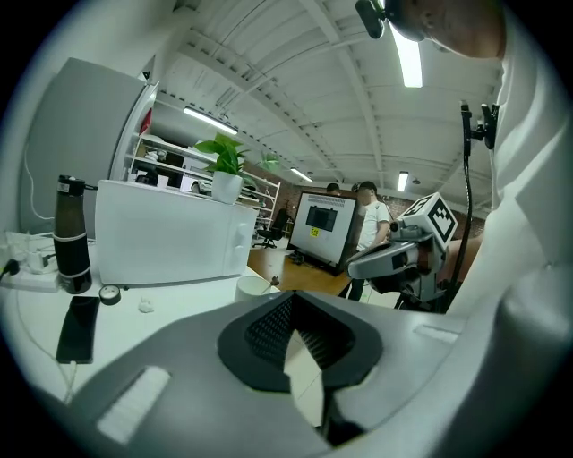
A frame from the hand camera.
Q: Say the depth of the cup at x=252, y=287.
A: 0.3 m
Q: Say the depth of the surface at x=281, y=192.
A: 4.8 m
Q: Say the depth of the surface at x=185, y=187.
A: 2.1 m
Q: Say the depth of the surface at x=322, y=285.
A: 0.6 m
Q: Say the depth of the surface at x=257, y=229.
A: 3.4 m
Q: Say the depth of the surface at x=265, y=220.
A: 3.9 m
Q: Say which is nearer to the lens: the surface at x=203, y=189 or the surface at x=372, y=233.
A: The surface at x=372, y=233
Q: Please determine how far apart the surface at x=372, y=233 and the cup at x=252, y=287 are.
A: 1.3 m
